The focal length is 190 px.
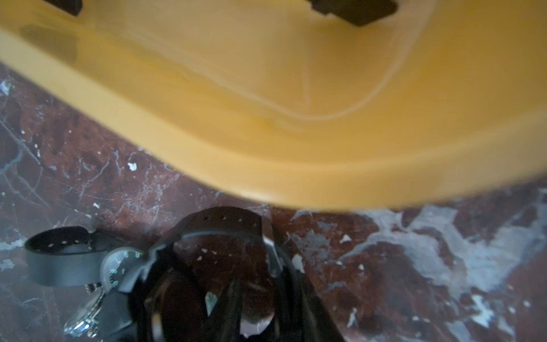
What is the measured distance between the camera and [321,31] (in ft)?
0.256

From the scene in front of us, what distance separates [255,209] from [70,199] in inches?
5.40

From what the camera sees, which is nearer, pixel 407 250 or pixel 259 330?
pixel 407 250

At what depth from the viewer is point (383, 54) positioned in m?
0.073

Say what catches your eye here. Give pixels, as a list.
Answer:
- chunky black watch (225, 219)

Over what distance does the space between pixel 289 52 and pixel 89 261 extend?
0.152 metres

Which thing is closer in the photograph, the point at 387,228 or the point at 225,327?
the point at 225,327

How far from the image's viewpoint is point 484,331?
0.078 metres

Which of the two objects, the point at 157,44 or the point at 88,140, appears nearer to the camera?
the point at 157,44

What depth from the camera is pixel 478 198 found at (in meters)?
0.074

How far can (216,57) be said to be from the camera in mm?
90

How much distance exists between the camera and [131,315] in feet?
0.290

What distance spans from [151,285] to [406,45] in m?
0.147

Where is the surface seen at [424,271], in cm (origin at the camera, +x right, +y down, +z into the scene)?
(6.7, 4.0, 8.2)

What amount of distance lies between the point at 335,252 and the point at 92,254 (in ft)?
0.448

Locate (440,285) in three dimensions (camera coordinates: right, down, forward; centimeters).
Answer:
(7.3, 4.5, 8.1)

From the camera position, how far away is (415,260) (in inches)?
3.24

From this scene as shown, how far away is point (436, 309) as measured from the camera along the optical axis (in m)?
0.082
